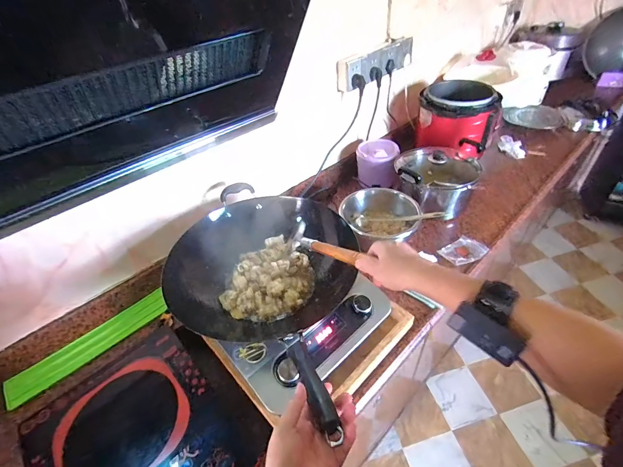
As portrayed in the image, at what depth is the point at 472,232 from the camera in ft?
3.31

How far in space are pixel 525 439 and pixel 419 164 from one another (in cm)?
118.1

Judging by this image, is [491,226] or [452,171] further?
[452,171]

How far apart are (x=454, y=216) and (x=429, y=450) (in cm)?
92.6

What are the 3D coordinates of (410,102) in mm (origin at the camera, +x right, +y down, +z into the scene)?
(402, -533, 1268)

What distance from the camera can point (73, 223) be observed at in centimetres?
69.5

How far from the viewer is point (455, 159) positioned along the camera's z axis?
108.5cm

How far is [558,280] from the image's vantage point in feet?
5.88

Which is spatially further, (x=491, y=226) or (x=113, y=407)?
(x=491, y=226)

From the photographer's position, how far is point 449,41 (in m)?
1.41

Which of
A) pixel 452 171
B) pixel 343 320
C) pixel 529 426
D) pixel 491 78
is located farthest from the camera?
pixel 491 78

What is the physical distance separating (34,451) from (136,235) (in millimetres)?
466

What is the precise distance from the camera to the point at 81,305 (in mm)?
761

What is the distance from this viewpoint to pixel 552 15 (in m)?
1.89

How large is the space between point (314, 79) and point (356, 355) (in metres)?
0.85

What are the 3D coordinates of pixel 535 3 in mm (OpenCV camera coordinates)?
(1330, -1368, 1859)

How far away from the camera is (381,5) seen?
3.327 ft

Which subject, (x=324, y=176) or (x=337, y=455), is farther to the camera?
(x=324, y=176)

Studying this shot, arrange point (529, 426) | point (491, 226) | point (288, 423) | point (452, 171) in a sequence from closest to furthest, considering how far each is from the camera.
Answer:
point (288, 423) → point (491, 226) → point (452, 171) → point (529, 426)

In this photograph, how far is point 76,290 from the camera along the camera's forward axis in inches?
29.83

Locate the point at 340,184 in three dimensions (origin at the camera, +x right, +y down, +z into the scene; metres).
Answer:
(0.109, -0.184, 1.169)

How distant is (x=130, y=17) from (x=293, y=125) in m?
0.52

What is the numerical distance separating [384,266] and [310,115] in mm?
785
